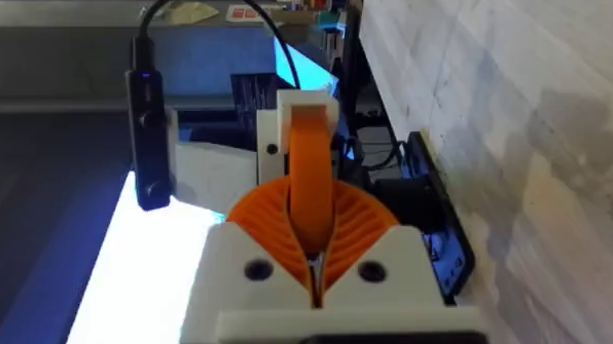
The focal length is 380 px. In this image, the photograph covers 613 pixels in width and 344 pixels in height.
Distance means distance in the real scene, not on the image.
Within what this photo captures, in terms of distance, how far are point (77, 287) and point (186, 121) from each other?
61.28 inches

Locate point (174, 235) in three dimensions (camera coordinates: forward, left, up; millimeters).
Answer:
(2498, 878, -424)

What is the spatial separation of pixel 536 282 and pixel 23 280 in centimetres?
279.1

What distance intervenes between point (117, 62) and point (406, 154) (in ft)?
10.66

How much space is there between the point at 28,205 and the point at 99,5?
174.6 cm

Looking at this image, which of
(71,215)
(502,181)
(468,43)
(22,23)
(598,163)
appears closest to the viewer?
(598,163)

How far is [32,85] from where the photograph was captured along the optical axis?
3.15m

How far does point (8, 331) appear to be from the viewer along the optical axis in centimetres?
207.1

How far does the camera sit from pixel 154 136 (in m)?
0.33

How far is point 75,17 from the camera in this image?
118.54 inches

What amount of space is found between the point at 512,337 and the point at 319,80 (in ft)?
2.92

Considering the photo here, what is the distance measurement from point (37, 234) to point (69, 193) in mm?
353

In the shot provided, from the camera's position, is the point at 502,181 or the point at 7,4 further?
the point at 7,4

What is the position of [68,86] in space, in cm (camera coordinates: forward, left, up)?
(318.9, 203.6, 73.1)

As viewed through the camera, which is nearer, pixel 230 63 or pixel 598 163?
pixel 598 163

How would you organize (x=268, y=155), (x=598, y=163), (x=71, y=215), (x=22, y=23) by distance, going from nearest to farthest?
(x=598, y=163), (x=268, y=155), (x=71, y=215), (x=22, y=23)

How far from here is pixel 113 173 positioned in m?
2.84

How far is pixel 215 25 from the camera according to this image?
307.5 cm

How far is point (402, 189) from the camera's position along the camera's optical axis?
41.8cm

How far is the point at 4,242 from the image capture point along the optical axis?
2.42m

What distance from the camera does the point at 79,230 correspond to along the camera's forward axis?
2.50m

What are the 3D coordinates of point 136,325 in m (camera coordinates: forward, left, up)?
(2.115, 0.956, -0.862)

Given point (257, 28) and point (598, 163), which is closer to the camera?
point (598, 163)
